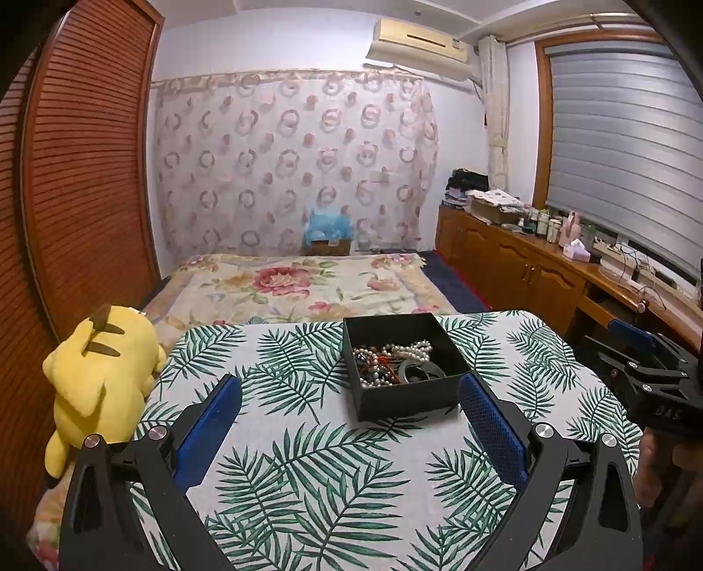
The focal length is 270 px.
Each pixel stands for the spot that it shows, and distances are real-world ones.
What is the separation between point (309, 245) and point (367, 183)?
68.5 centimetres

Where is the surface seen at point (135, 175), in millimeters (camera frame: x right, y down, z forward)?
(-945, -543, 809)

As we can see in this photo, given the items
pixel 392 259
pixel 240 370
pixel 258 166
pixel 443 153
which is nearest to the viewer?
pixel 240 370

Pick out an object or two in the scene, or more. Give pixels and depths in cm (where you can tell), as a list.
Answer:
- long wooden cabinet (541, 268): 124.1 cm
- yellow plush toy (106, 374)
- floral blanket (290, 286): 118.6 cm
- palm-leaf cloth (308, 461): 22.9 cm
- slatted wooden wardrobe (84, 176)
- black open box (409, 398): 26.7 cm

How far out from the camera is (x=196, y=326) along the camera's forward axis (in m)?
0.828

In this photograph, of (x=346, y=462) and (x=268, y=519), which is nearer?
(x=268, y=519)

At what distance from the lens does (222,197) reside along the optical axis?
1.825 meters

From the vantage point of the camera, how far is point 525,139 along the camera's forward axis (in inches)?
59.89

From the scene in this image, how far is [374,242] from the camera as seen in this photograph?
225.0cm

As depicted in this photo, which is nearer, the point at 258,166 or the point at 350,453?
the point at 350,453

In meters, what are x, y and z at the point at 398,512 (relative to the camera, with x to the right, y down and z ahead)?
(0.042, 0.190, 0.183)

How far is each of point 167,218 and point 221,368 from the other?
209.1 cm

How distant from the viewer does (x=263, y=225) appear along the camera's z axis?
6.609 ft

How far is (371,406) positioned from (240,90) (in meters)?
2.234

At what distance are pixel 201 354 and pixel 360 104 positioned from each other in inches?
83.38

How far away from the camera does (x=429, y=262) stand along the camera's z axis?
149.3 cm

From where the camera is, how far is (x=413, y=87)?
1678mm

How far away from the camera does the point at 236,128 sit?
1603mm
